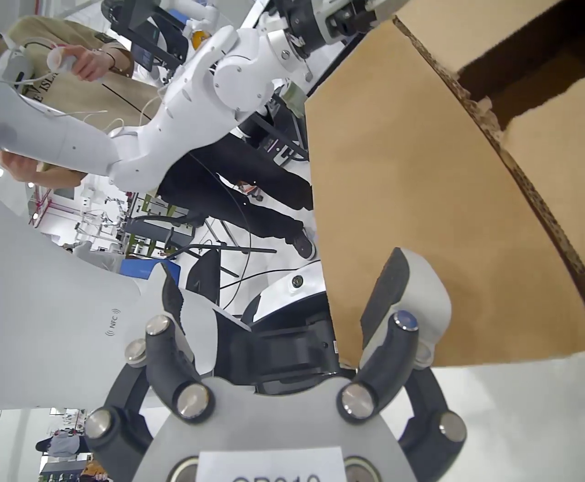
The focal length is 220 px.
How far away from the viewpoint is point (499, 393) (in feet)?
0.619

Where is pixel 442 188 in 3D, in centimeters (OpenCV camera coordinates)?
(9.4, -3.2, 12.9)

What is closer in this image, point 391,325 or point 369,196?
point 391,325

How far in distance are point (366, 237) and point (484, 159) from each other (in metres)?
0.083

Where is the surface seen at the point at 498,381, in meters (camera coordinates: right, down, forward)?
(0.200, 0.132, 0.192)

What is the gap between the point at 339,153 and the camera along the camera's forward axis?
0.661ft

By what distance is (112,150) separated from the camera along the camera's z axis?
16.78 inches

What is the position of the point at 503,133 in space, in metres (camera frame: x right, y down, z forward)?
(0.123, -0.062, 0.114)

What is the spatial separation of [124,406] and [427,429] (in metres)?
0.096

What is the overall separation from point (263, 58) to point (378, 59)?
16.2cm

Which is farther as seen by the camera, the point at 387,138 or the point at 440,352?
the point at 387,138

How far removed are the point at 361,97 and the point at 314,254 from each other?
40.69 inches

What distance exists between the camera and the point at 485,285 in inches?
4.09

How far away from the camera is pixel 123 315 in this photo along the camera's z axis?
339 millimetres

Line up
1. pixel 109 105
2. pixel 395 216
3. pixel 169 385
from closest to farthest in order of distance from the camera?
pixel 169 385 < pixel 395 216 < pixel 109 105

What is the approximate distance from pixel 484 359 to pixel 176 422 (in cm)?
12.7

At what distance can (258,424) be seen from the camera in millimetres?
54

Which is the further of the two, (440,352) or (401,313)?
(440,352)

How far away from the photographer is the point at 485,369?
0.666 ft

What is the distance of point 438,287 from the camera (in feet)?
0.261

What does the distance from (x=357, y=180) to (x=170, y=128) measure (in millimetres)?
366

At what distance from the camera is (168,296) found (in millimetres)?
94

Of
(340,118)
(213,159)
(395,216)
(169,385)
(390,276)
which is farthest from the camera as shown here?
(213,159)
